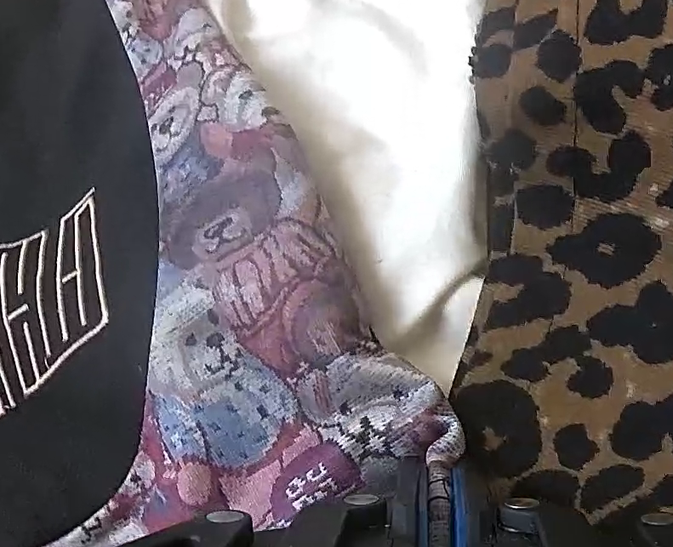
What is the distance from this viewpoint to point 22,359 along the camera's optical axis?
23.1cm

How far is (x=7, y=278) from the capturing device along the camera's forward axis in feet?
0.816

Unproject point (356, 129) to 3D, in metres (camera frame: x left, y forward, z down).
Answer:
(-0.007, 0.242, -0.056)

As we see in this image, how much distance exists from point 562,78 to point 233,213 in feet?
0.367

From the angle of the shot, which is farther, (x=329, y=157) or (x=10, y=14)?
(x=10, y=14)

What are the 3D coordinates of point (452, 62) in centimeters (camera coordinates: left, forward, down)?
(-4.4, 23.8, -8.5)

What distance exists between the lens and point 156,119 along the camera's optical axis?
0.825ft

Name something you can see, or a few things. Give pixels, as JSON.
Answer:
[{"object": "bear-print fabric", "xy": [246, 289]}]

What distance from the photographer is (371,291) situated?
8.28 inches

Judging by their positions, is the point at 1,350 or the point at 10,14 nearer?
the point at 1,350

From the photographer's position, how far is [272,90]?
0.265 meters

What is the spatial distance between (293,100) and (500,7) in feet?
0.348

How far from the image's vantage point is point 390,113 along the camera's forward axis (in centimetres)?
23.9

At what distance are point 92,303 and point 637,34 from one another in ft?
0.686

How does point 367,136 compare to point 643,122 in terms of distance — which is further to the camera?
point 367,136

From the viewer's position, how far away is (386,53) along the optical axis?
0.832ft

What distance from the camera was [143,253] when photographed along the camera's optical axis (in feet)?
0.756

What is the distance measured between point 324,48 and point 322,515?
224 millimetres
